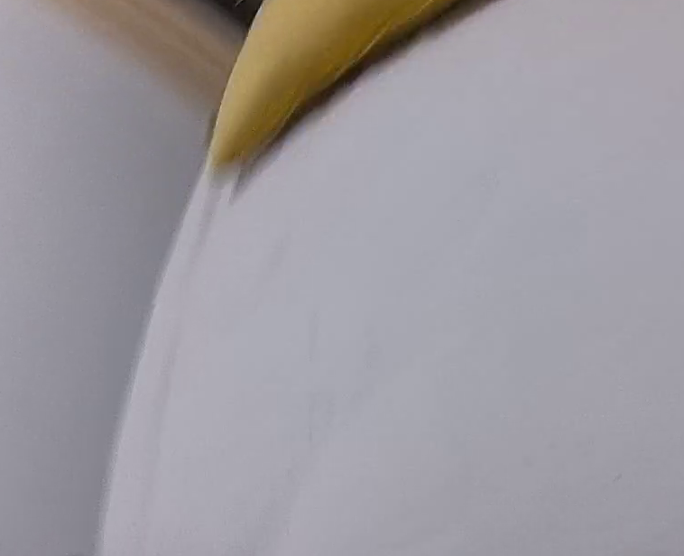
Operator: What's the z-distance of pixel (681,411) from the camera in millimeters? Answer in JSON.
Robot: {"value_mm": 148}
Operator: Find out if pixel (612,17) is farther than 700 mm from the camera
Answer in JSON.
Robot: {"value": false}
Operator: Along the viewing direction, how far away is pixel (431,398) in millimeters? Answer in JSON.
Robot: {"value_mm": 233}
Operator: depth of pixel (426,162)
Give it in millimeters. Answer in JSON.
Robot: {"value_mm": 354}
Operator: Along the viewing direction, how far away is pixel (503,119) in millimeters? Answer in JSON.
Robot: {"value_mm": 320}
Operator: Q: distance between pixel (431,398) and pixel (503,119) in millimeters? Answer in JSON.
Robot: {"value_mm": 181}
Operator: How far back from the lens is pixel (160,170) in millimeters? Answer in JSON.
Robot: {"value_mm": 1825}
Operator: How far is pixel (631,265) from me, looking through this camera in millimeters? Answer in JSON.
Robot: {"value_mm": 194}
